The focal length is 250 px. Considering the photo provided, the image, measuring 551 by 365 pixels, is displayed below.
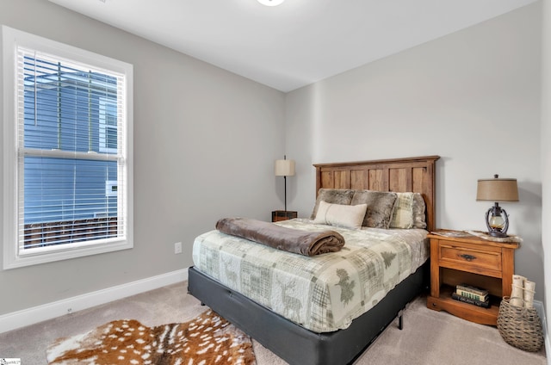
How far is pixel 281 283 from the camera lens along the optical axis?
151cm

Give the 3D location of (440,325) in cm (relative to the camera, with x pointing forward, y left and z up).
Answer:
(200, -130, -113)

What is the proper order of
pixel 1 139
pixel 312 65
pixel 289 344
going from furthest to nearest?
pixel 312 65
pixel 1 139
pixel 289 344

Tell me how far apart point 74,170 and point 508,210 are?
12.8 ft

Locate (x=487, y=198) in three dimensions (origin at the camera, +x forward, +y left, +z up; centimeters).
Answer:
(205, -172, -13)

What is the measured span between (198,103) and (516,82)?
10.5 ft

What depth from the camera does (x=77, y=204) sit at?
2.28 m

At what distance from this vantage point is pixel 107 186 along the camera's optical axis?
2463mm

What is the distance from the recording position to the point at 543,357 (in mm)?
1624

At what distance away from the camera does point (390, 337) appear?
1.83 meters

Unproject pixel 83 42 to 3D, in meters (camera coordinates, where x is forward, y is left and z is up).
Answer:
(2.29, 1.74, 1.27)

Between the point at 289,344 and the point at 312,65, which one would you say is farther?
the point at 312,65

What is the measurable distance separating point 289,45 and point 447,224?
8.32 ft

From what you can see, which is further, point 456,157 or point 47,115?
point 456,157

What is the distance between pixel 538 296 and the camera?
6.88ft

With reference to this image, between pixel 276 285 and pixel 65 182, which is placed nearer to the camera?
pixel 276 285

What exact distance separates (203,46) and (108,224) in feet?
6.97

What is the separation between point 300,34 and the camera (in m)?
2.58

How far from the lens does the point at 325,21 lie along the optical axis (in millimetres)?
2361

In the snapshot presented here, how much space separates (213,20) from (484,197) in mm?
2834

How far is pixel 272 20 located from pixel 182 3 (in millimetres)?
784

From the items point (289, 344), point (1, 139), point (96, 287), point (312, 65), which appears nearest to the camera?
point (289, 344)

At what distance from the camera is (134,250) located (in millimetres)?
2602
